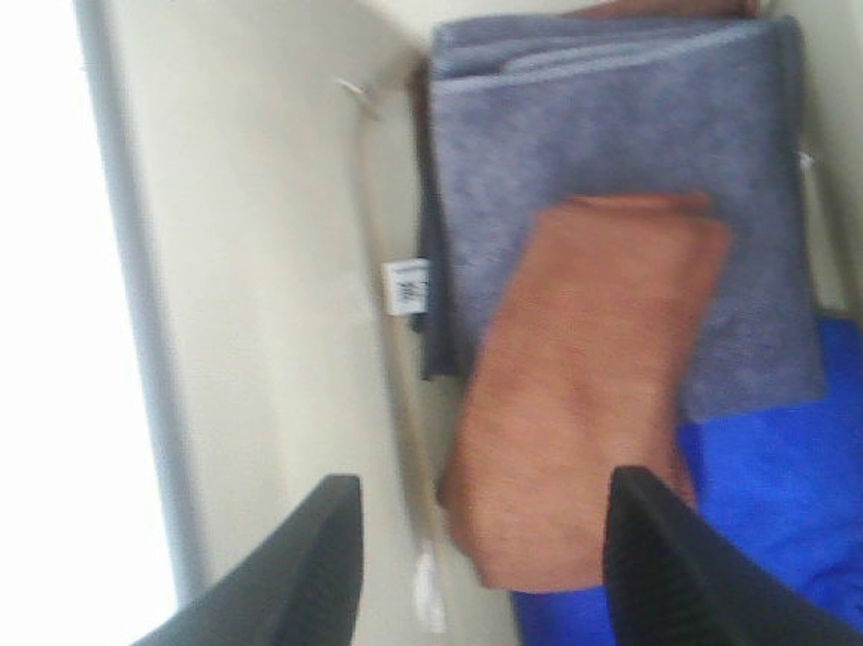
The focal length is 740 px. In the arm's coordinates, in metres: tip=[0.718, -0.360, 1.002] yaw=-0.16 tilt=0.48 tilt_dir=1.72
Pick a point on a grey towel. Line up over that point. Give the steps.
Grey towel: pixel (597, 118)
Spot straight below the gripper: (537, 448)
Offset right in the image ~ 0.027 m
Offset up in the image ~ 0.153 m
Image right, in the arm's axes = (cos(yaw), sin(yaw)) = (cos(-0.16), sin(-0.16)) = (0.987, -0.159)
Image up, in the arm's axes = (-sin(yaw), cos(yaw)) = (0.159, 0.987)
Move = offset right * image right + offset up * image up = 0.027 * (0.987, -0.159) + 0.153 * (0.159, 0.987) = (0.051, 0.147) m
Goal = tip + move = (0.718, -0.360) + (0.051, 0.147) = (0.769, -0.213) m
Length of the move = sqrt(0.051**2 + 0.147**2) = 0.156 m
Lined up already (within 0.02 m)? 0.156 >= 0.02, so no
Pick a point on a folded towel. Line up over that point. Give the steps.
Folded towel: pixel (589, 360)
Spot straight below the gripper: (537, 448)
Offset right in the image ~ 0.022 m
Offset up in the image ~ 0.037 m
Image right, in the arm's axes = (cos(yaw), sin(yaw)) = (cos(-0.16), sin(-0.16)) = (0.987, -0.159)
Image up, in the arm's axes = (-sin(yaw), cos(yaw)) = (0.159, 0.987)
Move = offset right * image right + offset up * image up = 0.022 * (0.987, -0.159) + 0.037 * (0.159, 0.987) = (0.028, 0.033) m
Goal = tip + move = (0.718, -0.360) + (0.028, 0.033) = (0.746, -0.327) m
Length of the move = sqrt(0.028**2 + 0.033**2) = 0.043 m
Lined up already (within 0.02 m)? 0.043 >= 0.02, so no
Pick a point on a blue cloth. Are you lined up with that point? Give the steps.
Blue cloth: pixel (790, 491)
Spot straight below the gripper: (537, 448)
Offset right in the image ~ 0.114 m
Offset up in the image ~ -0.020 m
Image right, in the arm's axes = (cos(yaw), sin(yaw)) = (cos(-0.16), sin(-0.16)) = (0.987, -0.159)
Image up, in the arm's axes = (-sin(yaw), cos(yaw)) = (0.159, 0.987)
Move = offset right * image right + offset up * image up = 0.114 * (0.987, -0.159) + (-0.020) * (0.159, 0.987) = (0.109, -0.038) m
Goal = tip + move = (0.718, -0.360) + (0.109, -0.038) = (0.827, -0.398) m
Length of the move = sqrt(0.109**2 + (-0.038)**2) = 0.115 m
Lined up (within 0.02 m)? 0.115 >= 0.02, so no
